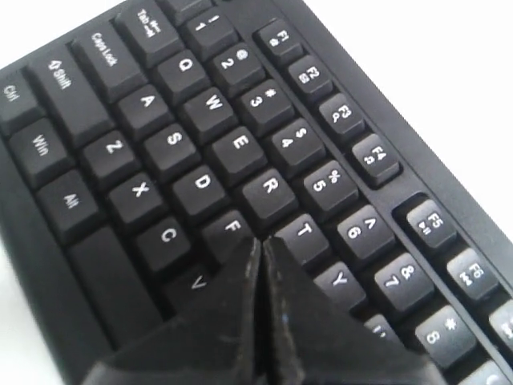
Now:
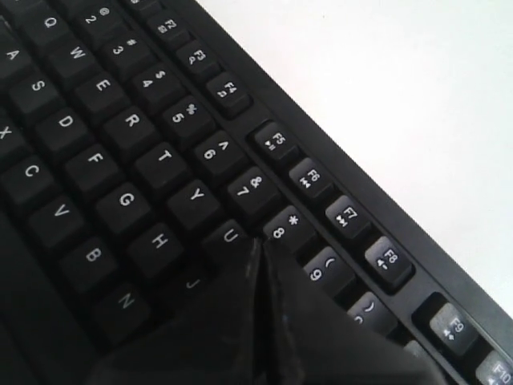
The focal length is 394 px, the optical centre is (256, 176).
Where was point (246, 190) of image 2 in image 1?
[395, 281]
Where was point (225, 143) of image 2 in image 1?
[371, 221]
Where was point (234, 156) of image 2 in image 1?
[381, 237]
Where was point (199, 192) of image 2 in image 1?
[342, 277]
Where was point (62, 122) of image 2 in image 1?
[198, 182]
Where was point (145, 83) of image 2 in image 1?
[284, 142]
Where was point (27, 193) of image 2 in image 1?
[164, 261]
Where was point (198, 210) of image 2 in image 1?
[341, 299]
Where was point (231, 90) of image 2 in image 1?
[379, 156]
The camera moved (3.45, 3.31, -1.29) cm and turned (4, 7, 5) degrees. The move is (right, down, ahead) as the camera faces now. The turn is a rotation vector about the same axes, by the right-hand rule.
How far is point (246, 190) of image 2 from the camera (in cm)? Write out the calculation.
In image 1: (395, 281)
Lens distortion: small
Without the rotation = (395, 281) rotated by (-4, -7, -5) degrees = (355, 296)
Disparity in x = 355 - 246 = 109 px
Pixels from centre = 355 - 256 = 99 px
Depth = (focal length * move right - pixels from centre * move ahead) / disparity = (394 * 3.45 - 99 * (-1.29)) / 109 = (1359.3 - (-127.71)) / 109 = 1487.01 / 109 = 13.6 cm
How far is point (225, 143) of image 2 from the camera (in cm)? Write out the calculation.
In image 1: (371, 221)
Lens distortion: small
Without the rotation = (371, 221) rotated by (-4, -7, -5) degrees = (326, 239)
Disparity in x = 326 - 225 = 101 px
Pixels from centre = 326 - 256 = 70 px
Depth = (focal length * move right - pixels from centre * move ahead) / disparity = (394 * 3.45 - 70 * (-1.29)) / 101 = (1359.3 - (-90.3)) / 101 = 1449.6 / 101 = 14.4 cm
